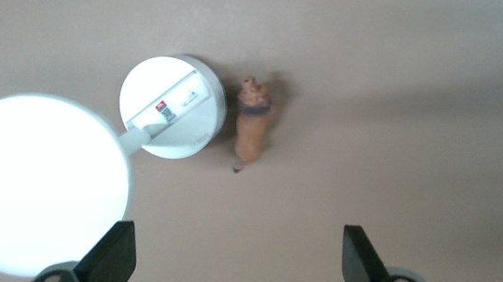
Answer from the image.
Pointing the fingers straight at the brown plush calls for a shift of 0.4 cm to the right and 5.0 cm up.
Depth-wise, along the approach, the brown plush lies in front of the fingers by 17.8 cm.
